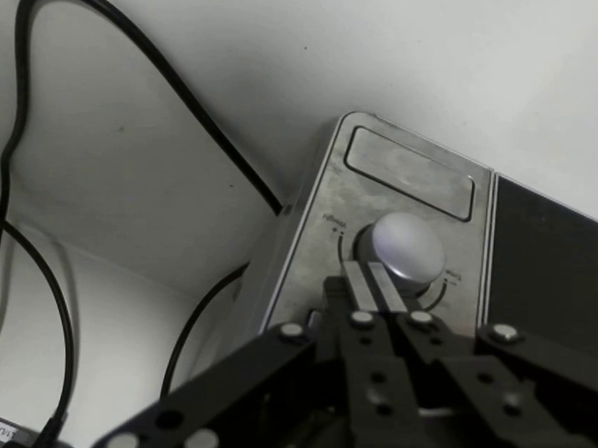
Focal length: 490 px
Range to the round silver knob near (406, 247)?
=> 18.2 centimetres
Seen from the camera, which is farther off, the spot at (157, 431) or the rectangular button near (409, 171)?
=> the rectangular button near (409, 171)
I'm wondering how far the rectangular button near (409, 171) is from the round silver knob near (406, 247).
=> 5.0 centimetres
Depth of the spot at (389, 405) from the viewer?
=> 8.5 centimetres
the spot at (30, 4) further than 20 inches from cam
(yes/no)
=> no
